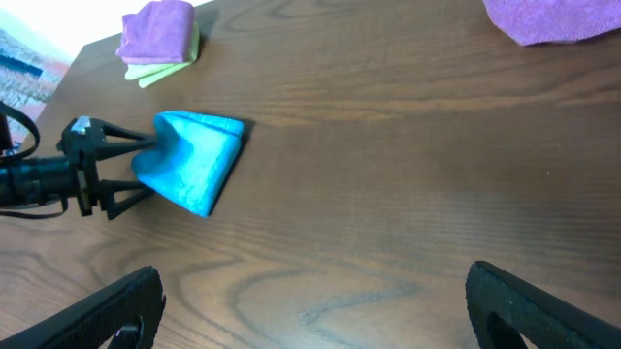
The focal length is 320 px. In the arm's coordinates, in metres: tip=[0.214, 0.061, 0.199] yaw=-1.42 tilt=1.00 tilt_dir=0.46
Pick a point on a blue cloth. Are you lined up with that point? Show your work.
Blue cloth: at (184, 168)
Going straight down, the gripper lands at: (415, 325)
Gap right in the image ≈ -0.274 m
Gap up in the image ≈ 0.200 m
Image right, in the arm's axes = (cos(yaw), sin(yaw)) = (cos(-1.42), sin(-1.42)) = (0.150, -0.989)
Image up, in the arm's axes = (-sin(yaw), cos(yaw)) = (0.989, 0.150)
Move = gap right × image right + gap up × image up = -0.274 × (0.150, -0.989) + 0.200 × (0.989, 0.150) = (0.157, 0.301) m
Goal = tip + move = (0.214, 0.061) + (0.157, 0.301) = (0.371, 0.362) m
Distance to move = √(0.157² + 0.301²) = 0.339 m
Lined up (within 0.02 m)? 0.339 ≥ 0.02, so no
